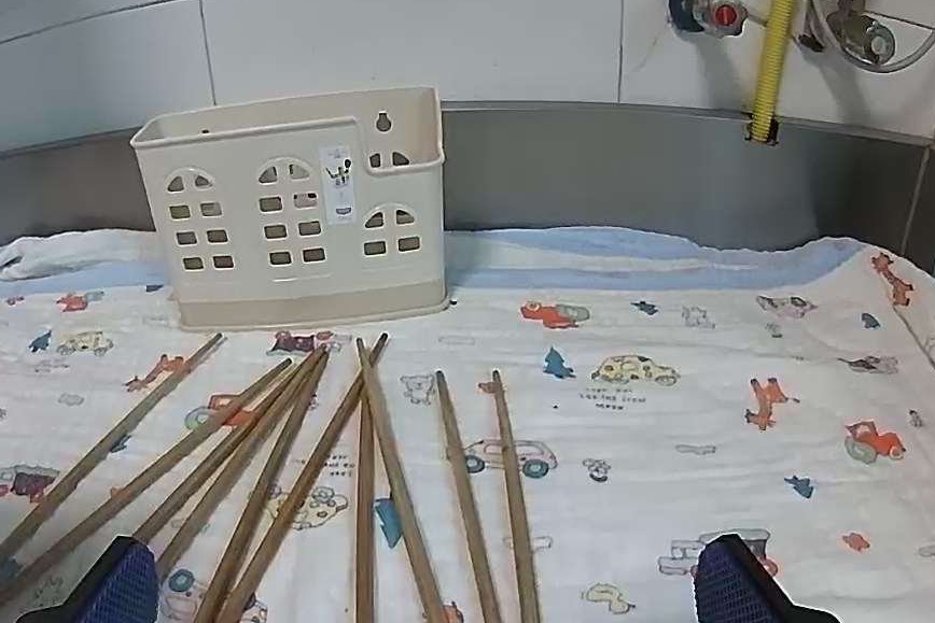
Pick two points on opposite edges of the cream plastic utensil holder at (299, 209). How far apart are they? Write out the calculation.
Real size ≈ 15.5 cm
Edges: (282, 99), (304, 324)
Apparent size = √((304 - 282)² + (324 - 99)²) = 226 px
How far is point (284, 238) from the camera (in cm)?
41.0
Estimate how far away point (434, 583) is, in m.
0.27
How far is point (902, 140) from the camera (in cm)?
45.1
